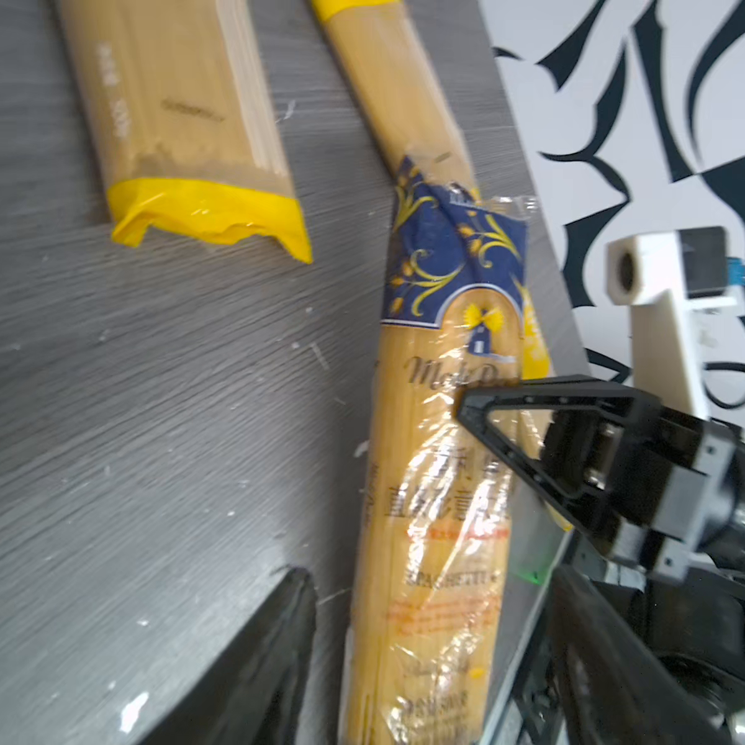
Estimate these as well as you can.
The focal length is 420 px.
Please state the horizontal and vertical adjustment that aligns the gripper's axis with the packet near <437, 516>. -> The in-plane displacement from the gripper axis to the packet near <437, 516> amounts to 6 mm right and 63 mm down.
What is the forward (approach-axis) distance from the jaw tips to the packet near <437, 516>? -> The approach depth from the fingertips to the packet near <437, 516> is about 82 mm.
